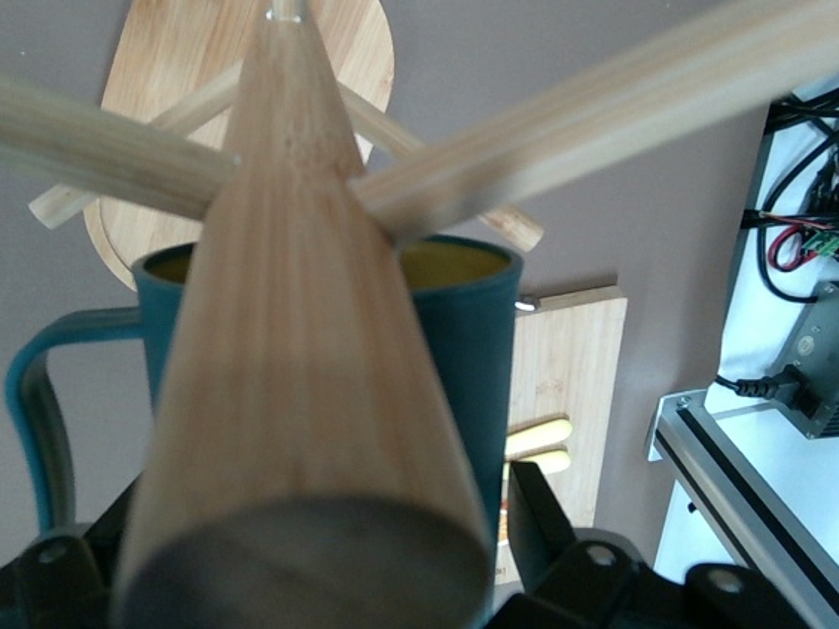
In the wrist-mounted camera's picture, how far above or below the tool's aim does the cup near [475, 347] appear? (Unit: cm) Positive means down.
Answer:
-5.4
With respect to the gripper, is the cup near [475, 347] located on the left or on the right?
Answer:
right
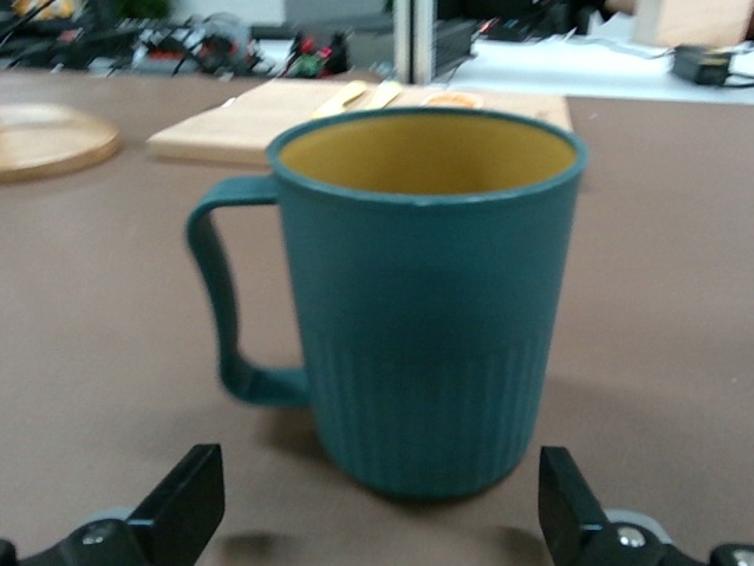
In the wrist-mounted camera's picture, how far above or below the tool's aim does the cup near [430, 310] appear? (Unit: cm) Positive means down.
Answer:
-5.7
With respect to the gripper, is the cup near [430, 310] located on the left or on the right?
Answer:
right
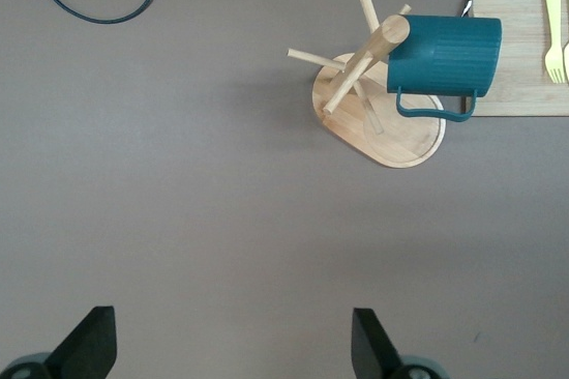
In the wrist-mounted camera's picture, how far above or below the tool's aim does the small dark teal ribbed cup near [443, 57] appear? (Unit: cm) Use signs: + is down.
Answer:
-16.0
With respect to the gripper, is the small dark teal ribbed cup near [443, 57] located on the left or on the right?
Answer:
right
